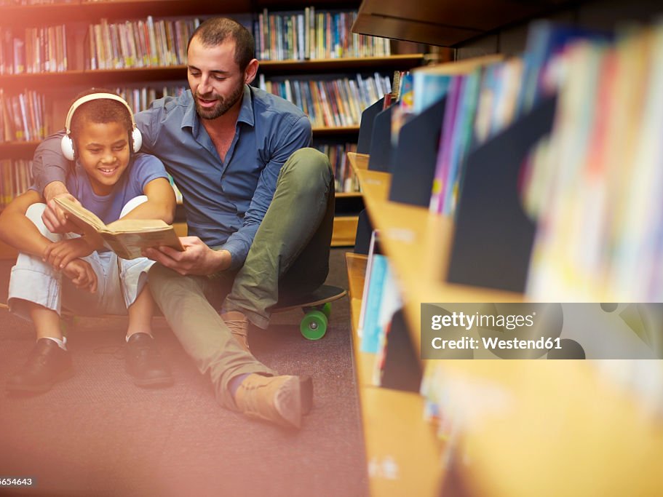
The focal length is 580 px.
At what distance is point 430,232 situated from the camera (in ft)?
2.39

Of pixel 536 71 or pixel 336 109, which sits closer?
pixel 536 71

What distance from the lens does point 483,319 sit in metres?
0.56

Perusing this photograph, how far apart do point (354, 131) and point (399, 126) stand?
2391 millimetres

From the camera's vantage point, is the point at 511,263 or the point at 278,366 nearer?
the point at 511,263

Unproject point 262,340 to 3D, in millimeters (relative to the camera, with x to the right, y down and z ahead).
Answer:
(-208, 279, 1747)

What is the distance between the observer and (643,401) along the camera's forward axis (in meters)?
0.44

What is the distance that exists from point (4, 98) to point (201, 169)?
6.45ft

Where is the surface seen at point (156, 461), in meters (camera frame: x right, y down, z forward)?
(-0.34, 0.41, 1.13)

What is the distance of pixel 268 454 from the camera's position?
1.13 m

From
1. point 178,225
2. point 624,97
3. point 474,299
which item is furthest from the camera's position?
point 178,225

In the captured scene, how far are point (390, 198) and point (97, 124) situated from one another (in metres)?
1.15

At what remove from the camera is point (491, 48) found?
1.48 m

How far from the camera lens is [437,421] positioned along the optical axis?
84 cm

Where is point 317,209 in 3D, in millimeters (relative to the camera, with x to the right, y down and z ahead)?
(-38, -109, 1595)

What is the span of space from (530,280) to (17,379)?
135 centimetres

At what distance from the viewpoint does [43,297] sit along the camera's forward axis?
152cm

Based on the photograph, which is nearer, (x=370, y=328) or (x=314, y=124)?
(x=370, y=328)

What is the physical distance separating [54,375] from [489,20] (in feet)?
4.52

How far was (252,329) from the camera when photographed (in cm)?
180

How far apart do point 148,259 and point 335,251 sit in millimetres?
1610

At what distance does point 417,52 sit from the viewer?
307cm

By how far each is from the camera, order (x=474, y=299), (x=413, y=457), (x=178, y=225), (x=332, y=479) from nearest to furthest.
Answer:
(x=474, y=299) < (x=413, y=457) < (x=332, y=479) < (x=178, y=225)
